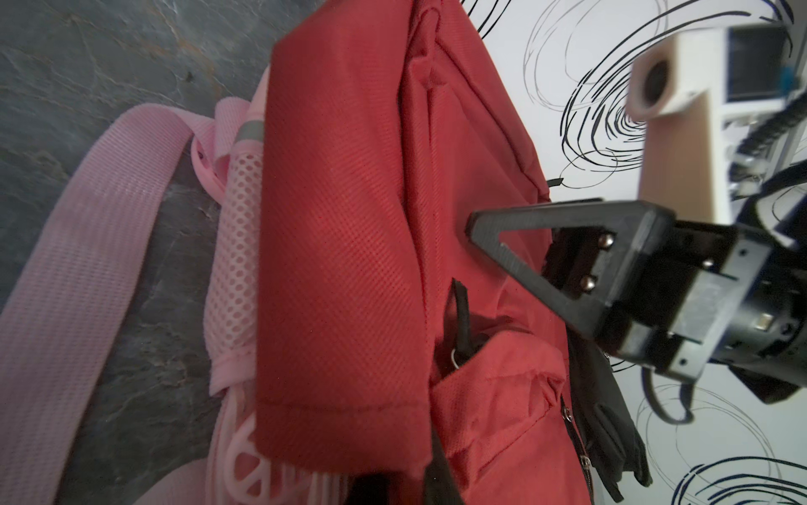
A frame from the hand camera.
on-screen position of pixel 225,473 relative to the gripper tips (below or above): below
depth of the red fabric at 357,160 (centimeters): 7.7
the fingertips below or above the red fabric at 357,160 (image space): below
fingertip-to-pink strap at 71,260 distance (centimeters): 12.0
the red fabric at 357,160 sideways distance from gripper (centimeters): left by 1.2
